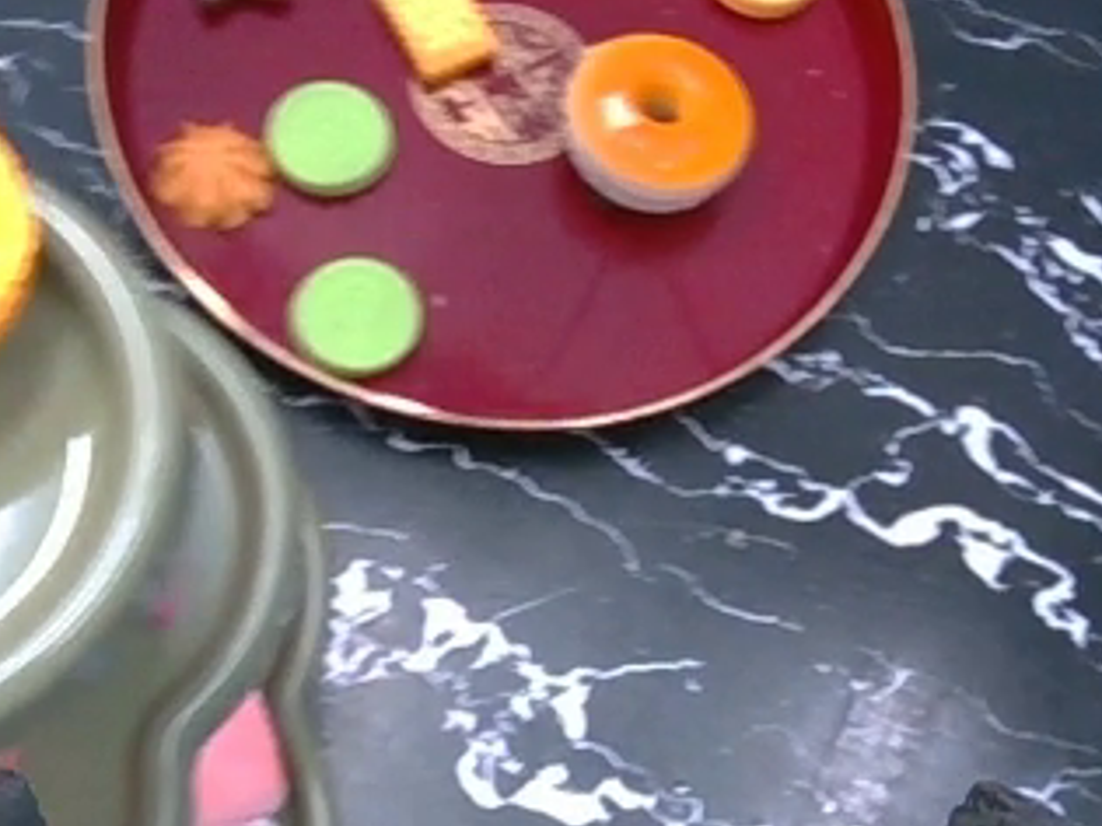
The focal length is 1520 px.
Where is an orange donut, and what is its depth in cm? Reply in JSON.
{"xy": [655, 110], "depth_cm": 55.0}
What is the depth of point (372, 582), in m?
0.522
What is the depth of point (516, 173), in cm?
56.5
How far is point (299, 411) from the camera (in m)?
0.537
